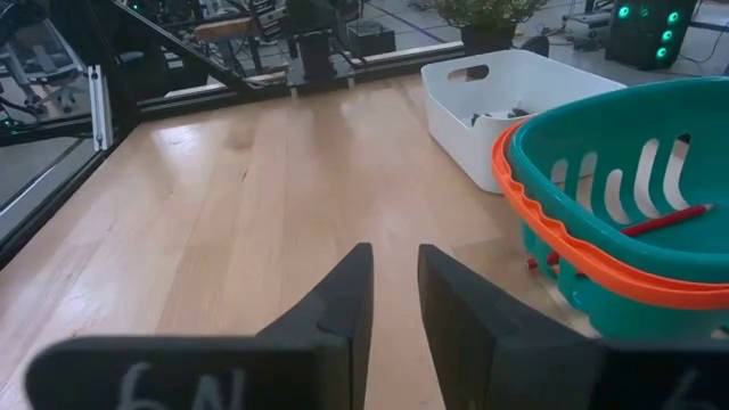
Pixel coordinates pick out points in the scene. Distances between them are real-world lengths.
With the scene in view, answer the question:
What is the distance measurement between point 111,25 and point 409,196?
59.0cm

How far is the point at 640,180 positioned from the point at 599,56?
3.777 meters

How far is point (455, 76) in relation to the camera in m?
0.496

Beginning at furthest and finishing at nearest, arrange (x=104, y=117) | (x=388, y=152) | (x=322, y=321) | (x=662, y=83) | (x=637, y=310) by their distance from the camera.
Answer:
(x=104, y=117) > (x=388, y=152) > (x=662, y=83) > (x=637, y=310) > (x=322, y=321)

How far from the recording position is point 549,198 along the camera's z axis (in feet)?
0.650

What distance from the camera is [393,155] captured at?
0.448m

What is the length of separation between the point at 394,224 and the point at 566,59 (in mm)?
3763

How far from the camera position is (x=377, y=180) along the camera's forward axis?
407 mm

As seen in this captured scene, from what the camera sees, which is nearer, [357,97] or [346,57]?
[357,97]

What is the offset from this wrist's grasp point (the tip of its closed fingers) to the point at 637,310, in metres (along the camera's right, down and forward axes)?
(0.127, 0.035, 0.073)

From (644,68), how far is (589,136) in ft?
11.778

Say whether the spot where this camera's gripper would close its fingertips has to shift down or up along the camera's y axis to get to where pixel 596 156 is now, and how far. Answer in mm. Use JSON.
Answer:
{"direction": "up", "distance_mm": 54}

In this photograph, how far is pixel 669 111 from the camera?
272 millimetres

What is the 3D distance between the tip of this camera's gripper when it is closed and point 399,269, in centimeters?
19.1

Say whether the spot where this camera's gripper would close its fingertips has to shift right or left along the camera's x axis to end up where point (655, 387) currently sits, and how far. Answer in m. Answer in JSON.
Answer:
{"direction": "right", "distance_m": 0.018}

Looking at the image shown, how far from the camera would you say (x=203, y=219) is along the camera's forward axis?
0.391m

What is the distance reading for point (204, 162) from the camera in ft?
1.648

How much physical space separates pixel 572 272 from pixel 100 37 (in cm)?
72.6

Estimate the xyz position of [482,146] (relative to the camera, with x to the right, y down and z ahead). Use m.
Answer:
(0.109, -0.051, 0.336)

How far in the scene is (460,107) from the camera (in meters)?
0.492

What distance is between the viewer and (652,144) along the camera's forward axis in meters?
0.317

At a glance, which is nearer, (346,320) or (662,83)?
(346,320)

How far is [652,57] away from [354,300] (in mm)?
3855

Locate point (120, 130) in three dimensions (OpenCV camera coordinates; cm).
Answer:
(-41.3, -12.3, 62.6)

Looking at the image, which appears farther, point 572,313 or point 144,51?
point 144,51

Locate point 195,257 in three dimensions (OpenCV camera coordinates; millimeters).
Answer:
(-154, 51, 341)

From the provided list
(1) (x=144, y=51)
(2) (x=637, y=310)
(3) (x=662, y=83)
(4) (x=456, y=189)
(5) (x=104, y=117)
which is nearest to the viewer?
(2) (x=637, y=310)
